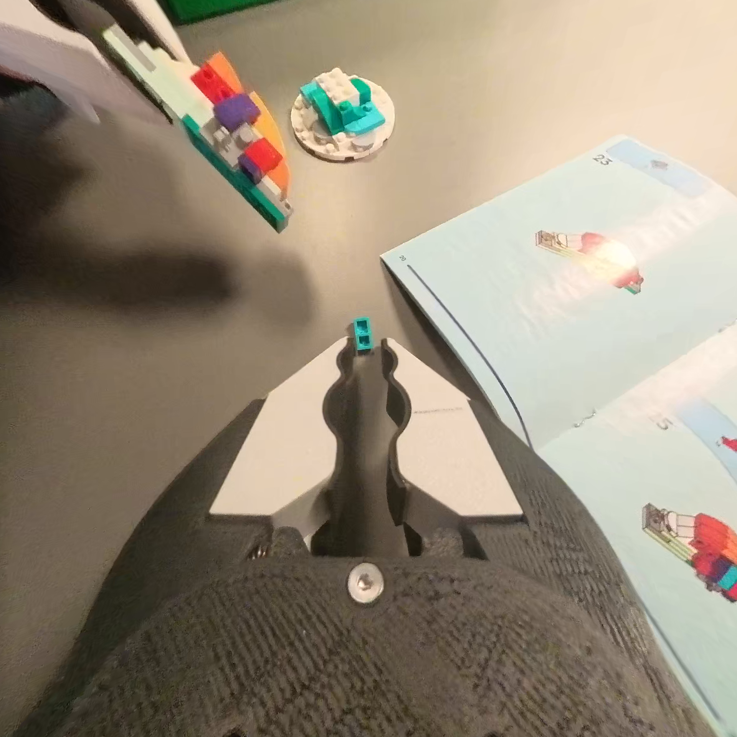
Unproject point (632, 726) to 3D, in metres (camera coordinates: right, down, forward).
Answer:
(0.032, 0.043, 0.037)

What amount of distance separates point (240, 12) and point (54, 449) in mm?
305

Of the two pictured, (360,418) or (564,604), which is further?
(360,418)

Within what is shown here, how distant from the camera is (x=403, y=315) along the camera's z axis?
0.161 meters

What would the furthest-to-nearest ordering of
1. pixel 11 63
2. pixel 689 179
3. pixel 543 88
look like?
pixel 543 88
pixel 689 179
pixel 11 63

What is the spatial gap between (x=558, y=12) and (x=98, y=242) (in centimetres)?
34.3

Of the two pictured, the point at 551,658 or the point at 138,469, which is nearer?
the point at 551,658

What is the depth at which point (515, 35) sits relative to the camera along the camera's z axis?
8.46 inches

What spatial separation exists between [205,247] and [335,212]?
75 mm

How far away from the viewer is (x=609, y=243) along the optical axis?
0.157 m

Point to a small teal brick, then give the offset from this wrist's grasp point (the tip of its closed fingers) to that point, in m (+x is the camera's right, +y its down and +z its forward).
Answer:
(362, 335), offset (-0.003, -0.003, -0.001)

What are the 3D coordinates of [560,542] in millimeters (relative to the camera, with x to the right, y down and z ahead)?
(37, 33, 59)

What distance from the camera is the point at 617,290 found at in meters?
0.148

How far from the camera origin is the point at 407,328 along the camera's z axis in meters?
0.159

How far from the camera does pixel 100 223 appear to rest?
0.174m

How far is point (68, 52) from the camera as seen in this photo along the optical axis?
10.8cm

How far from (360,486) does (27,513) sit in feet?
0.476

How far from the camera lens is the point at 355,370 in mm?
153
